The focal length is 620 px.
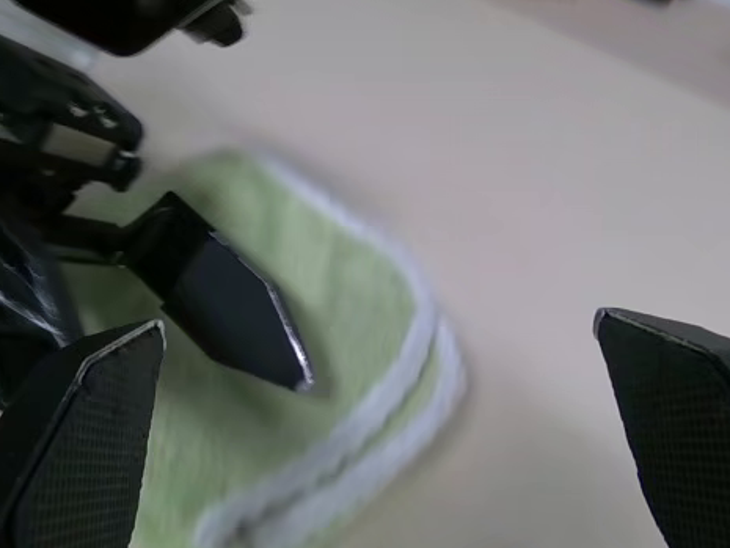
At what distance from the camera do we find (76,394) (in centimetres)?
6.7

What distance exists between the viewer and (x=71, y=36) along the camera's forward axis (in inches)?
6.22

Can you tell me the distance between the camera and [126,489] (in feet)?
0.261

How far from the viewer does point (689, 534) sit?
0.256ft

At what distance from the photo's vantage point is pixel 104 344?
79 mm

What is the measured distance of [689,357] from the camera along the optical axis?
8.0 centimetres

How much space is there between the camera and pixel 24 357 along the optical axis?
3.54 inches

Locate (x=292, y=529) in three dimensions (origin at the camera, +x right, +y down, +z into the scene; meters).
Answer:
(-0.022, 0.079, 0.186)

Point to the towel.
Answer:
(344, 410)

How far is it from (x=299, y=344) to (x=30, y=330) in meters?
0.085

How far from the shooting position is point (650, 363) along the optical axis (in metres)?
0.089

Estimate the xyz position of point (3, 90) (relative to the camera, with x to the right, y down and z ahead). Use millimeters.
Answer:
(-79, -41, 132)

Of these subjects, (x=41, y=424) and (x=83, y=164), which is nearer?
(x=41, y=424)

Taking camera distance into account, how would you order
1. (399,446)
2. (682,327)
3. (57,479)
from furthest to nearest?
(399,446) > (682,327) > (57,479)

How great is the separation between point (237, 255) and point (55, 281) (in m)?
0.083

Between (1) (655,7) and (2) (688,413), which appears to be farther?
(1) (655,7)

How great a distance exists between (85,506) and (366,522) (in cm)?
13.9

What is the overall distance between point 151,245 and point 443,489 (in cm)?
12.1
